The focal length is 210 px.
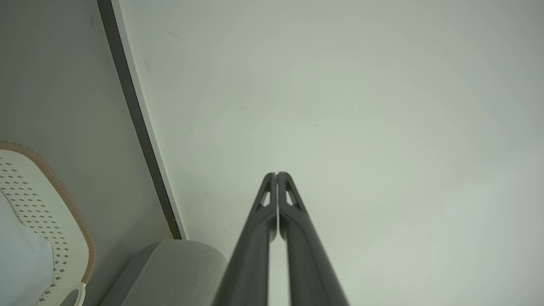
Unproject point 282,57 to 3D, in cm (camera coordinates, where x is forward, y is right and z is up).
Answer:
(58.3, 2.8, 29.5)

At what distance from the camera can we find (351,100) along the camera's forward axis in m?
0.64

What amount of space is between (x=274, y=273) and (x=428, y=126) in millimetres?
919

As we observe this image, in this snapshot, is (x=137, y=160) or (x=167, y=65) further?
(x=137, y=160)

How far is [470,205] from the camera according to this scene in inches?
31.53

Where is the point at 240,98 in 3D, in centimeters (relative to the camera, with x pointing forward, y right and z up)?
(64.3, -9.9, 19.7)

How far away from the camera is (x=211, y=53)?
584 millimetres

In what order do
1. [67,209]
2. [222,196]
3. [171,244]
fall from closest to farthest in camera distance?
[67,209], [171,244], [222,196]

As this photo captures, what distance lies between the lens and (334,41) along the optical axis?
0.56 metres

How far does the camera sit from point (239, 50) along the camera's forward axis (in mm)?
578

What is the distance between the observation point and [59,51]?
17.34 inches

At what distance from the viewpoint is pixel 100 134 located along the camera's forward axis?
0.56m

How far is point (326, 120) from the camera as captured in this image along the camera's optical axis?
26.31 inches

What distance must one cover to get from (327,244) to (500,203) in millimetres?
713

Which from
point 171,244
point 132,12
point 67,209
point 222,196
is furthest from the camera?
point 222,196

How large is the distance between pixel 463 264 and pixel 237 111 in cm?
129.6

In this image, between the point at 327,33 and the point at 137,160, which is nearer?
the point at 327,33

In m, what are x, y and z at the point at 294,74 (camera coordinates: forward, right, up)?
(0.604, 0.064, 0.255)

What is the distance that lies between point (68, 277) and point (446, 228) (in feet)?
4.05

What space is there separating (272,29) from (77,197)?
0.67 meters

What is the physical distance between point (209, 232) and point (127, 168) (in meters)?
0.45

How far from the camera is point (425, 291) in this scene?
3.649ft

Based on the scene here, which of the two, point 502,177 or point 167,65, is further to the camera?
point 502,177
